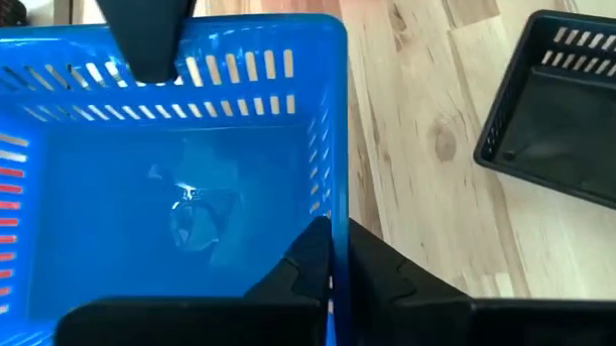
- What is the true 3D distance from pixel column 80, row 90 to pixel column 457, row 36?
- Roughly 289 mm.
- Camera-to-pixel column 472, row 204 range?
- 264 mm from the camera.
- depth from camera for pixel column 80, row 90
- Close to 148 mm.
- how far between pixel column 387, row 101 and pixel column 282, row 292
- Around 271 mm, point to point.
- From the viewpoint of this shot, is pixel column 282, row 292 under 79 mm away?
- yes
